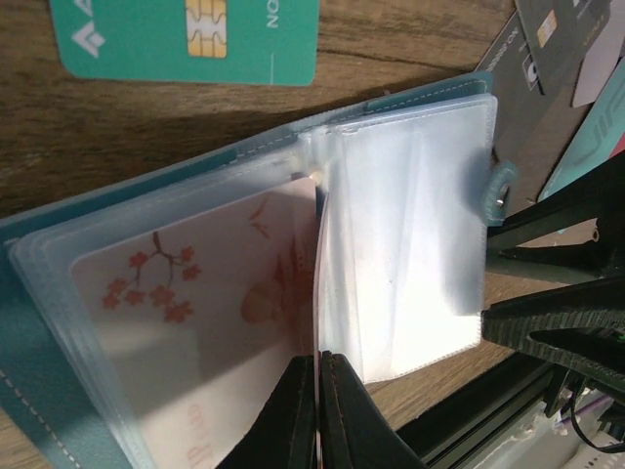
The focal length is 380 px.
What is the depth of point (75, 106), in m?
0.070
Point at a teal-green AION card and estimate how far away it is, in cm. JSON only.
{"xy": [216, 41], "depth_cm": 7.9}
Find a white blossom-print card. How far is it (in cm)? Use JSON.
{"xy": [198, 303], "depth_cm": 9.6}
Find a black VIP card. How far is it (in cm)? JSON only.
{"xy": [561, 28], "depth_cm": 15.2}
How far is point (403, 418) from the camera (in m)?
0.205
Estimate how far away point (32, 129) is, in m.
0.067
